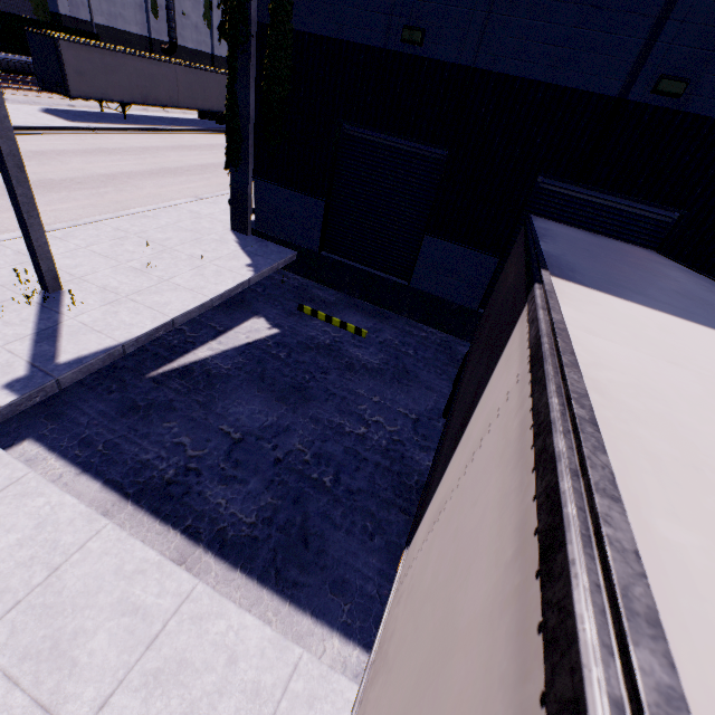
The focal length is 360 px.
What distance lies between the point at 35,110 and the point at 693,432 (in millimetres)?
31207

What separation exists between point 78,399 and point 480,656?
23.1ft

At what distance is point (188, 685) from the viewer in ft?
10.1

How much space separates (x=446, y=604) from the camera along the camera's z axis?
4.67 feet

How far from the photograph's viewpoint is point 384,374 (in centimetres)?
859

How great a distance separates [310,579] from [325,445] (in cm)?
223

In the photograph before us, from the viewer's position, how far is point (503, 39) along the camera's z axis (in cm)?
708

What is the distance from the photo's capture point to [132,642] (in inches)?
127

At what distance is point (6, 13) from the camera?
25.2 meters

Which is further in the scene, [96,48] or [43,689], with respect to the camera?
[96,48]

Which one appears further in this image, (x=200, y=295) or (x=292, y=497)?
(x=200, y=295)

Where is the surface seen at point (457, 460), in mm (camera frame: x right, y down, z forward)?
(772, 798, 2762)

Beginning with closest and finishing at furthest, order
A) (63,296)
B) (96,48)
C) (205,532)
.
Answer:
(205,532)
(63,296)
(96,48)

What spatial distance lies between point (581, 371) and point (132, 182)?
705 inches

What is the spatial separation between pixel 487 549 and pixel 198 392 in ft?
21.1

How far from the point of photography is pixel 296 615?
4078 millimetres

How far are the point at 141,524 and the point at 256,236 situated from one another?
938 centimetres

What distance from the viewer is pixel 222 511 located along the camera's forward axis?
490cm

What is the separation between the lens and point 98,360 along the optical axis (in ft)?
19.7

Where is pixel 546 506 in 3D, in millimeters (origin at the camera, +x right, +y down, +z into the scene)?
(469, 370, 886)

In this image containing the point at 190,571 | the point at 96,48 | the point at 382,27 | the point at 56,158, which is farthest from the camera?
the point at 96,48

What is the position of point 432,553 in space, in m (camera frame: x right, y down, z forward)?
(0.45, 1.18, 2.15)

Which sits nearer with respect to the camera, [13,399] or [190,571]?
[190,571]
